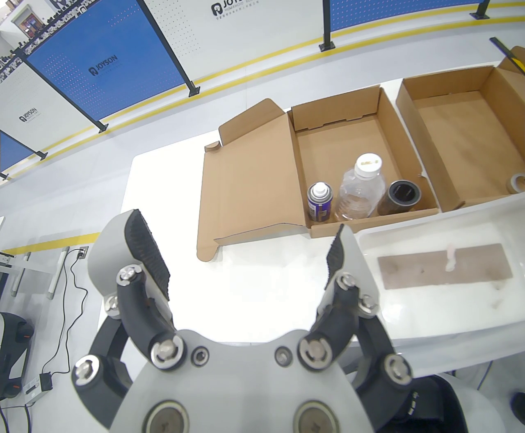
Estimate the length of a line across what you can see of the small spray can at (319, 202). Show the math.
Actual size ~ 4.2 cm
Edges: (307, 202), (331, 202)
Size in the image = 331 - 307 = 24 px
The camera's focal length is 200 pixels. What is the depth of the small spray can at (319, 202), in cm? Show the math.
Depth = focal length * actual size / size in the image = 200 * 4.2 / 24 = 35.0 cm
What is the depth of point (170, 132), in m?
2.08
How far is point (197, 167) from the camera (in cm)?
59.9
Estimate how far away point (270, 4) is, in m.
1.61
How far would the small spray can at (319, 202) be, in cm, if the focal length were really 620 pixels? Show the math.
Depth = focal length * actual size / size in the image = 620 * 4.2 / 24 = 108.5 cm
